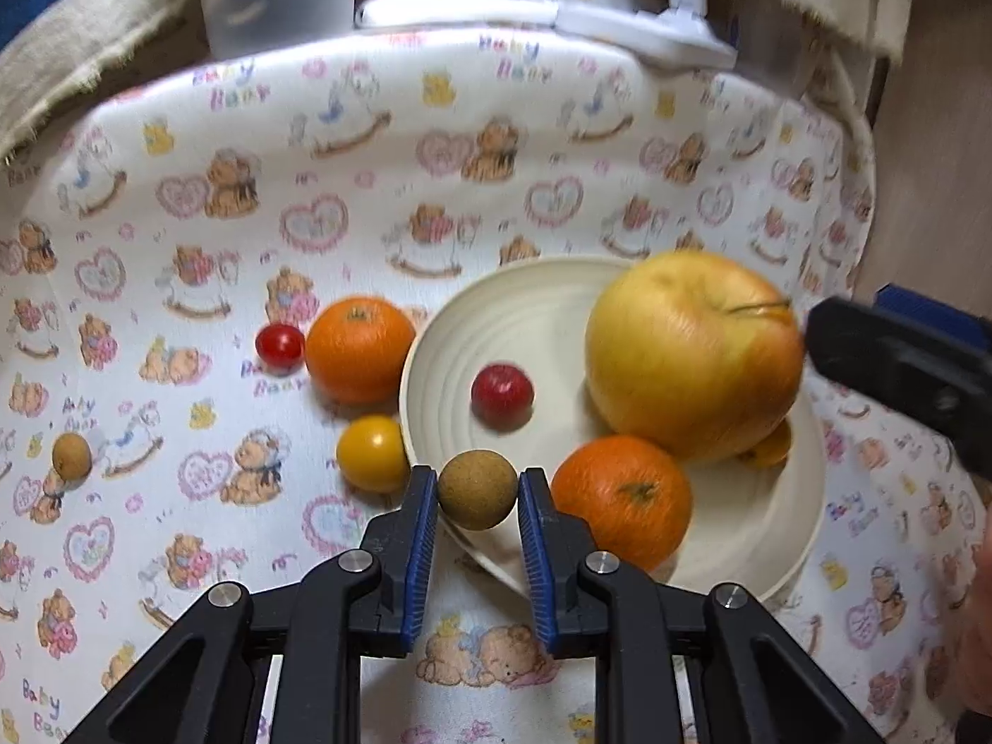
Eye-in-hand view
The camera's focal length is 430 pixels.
Edge to edge, how wide is the red cherry tomato at column 501, row 395?
The span of the red cherry tomato at column 501, row 395 from edge to edge is 2.7cm.
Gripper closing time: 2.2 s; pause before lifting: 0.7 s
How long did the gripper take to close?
2.2 s
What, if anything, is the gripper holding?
The gripper is holding a small, round brown fruit.
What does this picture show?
A black gripper is above a cloth printed with teddy bears and hearts, with various fruits lying on the cloth and on a cream plate.
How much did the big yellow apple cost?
I can't tell the apple's price from the photo.
